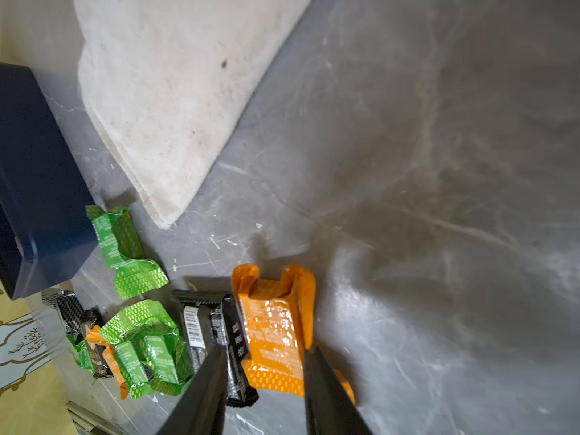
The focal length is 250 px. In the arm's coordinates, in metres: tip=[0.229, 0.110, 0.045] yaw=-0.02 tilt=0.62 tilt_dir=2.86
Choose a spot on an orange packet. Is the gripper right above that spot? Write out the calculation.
Orange packet: pixel (274, 331)
Where the gripper would land: (289, 323)
Gap right in the picture: about -0.008 m
Gap up in the picture: about -0.008 m
Picture right, in the arm's axes = (cos(yaw), sin(yaw)) = (cos(-0.02), sin(-0.02)) = (1.000, -0.020)
Picture up, in the arm's axes = (-sin(yaw), cos(yaw)) = (0.020, 1.000)
Move = gap right * picture right + gap up * picture up = -0.008 * (1.000, -0.020) + (-0.008) * (0.020, 1.000) = (-0.008, -0.008) m
New position = tip + move = (0.229, 0.110) + (-0.008, -0.008) = (0.221, 0.102) m
Distance to move = sqrt((-0.008)^2 + (-0.008)^2) = 0.011 m
Lined up (within 0.02 m)? 0.011 < 0.02, so yes
